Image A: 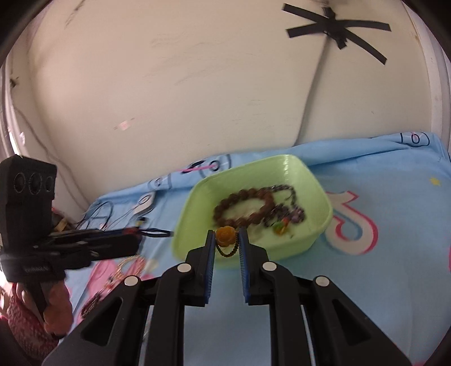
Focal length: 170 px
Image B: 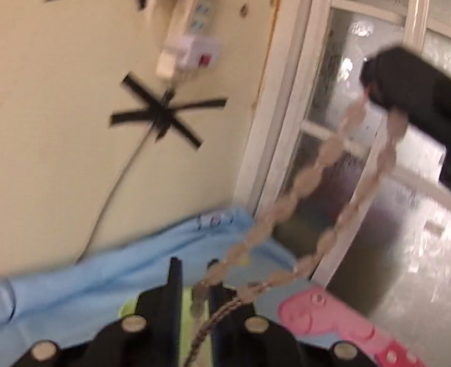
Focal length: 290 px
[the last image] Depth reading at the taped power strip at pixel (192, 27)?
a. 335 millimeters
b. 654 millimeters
a.
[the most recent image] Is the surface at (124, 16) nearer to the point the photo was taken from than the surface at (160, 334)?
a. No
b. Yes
a.
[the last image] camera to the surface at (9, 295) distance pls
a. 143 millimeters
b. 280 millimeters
b.
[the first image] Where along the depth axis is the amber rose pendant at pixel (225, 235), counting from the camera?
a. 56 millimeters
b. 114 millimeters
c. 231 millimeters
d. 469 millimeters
b.
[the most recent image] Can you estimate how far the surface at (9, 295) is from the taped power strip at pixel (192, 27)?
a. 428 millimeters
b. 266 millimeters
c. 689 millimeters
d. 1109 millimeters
a.
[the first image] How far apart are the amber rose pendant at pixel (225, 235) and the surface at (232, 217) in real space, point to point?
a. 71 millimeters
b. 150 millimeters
b.
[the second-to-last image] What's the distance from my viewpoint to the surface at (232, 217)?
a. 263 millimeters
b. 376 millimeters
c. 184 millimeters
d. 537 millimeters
a.
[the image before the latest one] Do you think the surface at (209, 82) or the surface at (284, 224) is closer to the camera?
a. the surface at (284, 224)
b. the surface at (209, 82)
a.
